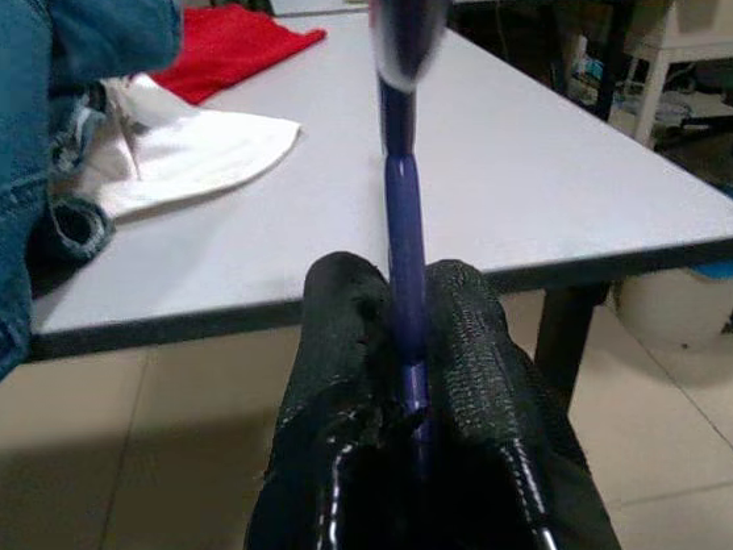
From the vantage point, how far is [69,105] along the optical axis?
27.1 cm

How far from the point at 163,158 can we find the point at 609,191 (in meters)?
0.277

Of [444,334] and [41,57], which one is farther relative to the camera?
[41,57]

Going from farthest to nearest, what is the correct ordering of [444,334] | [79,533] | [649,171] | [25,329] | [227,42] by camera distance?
[79,533]
[227,42]
[649,171]
[25,329]
[444,334]

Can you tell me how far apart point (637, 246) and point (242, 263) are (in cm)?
19.0

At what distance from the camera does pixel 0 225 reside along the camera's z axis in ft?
0.668

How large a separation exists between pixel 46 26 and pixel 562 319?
1.084ft

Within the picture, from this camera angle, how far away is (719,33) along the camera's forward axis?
0.907m

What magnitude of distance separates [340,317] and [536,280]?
0.198 m

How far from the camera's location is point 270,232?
27.7 centimetres

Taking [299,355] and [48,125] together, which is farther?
[48,125]

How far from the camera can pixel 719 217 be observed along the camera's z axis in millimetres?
273

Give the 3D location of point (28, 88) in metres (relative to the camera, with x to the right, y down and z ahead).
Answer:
(-0.148, -0.081, 0.229)

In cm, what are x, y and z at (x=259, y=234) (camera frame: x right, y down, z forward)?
(-5.5, -2.1, 27.5)

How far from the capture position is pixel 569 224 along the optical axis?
0.273 m

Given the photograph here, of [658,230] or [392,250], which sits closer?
[392,250]

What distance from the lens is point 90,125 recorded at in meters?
0.279

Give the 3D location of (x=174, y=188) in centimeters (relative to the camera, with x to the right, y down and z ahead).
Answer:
(-11.0, -5.0, 30.3)

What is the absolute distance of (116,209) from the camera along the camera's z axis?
28.4 centimetres

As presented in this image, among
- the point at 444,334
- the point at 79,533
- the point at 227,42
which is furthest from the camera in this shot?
the point at 79,533

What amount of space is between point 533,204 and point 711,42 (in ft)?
2.915

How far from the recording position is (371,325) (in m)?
0.072

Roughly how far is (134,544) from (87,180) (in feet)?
2.463
